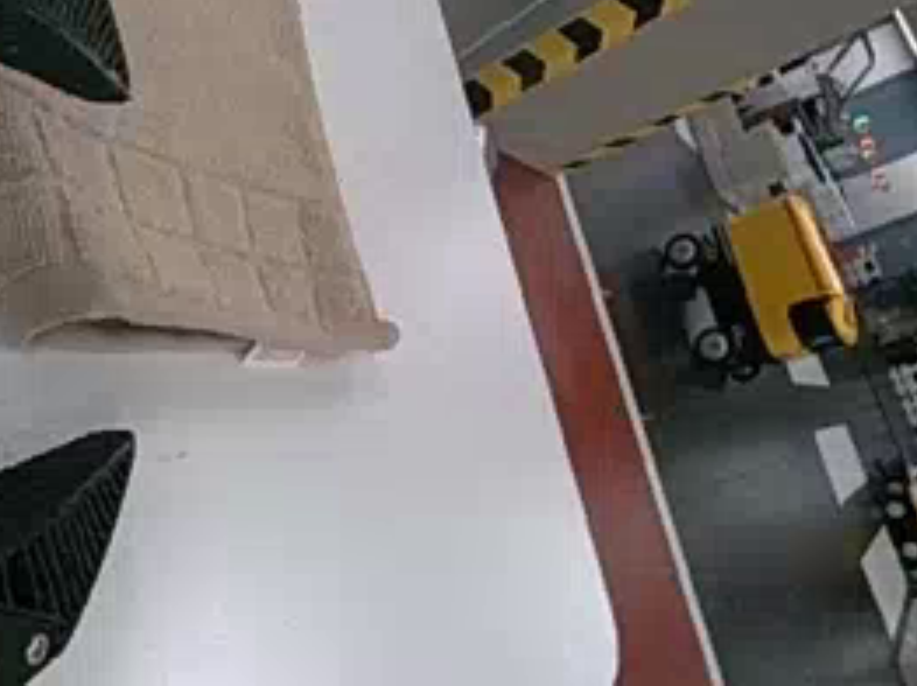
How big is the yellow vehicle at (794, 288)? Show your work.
Physical span ≈ 72.9 cm
Edges: (763, 209), (818, 348)
Apparent span = √((818 - 763)² + (348 - 209)²) = 149 px
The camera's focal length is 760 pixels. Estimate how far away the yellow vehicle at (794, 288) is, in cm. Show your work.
Distance = focal length × physical span / apparent span = 760 × 72.9 / 149 = 371.8 cm
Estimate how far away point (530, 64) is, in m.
2.30
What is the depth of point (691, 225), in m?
5.07
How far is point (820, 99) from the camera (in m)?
10.29
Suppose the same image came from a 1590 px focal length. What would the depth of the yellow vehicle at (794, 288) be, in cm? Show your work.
Distance = focal length × physical span / apparent span = 1590 × 72.9 / 149 = 777.9 cm
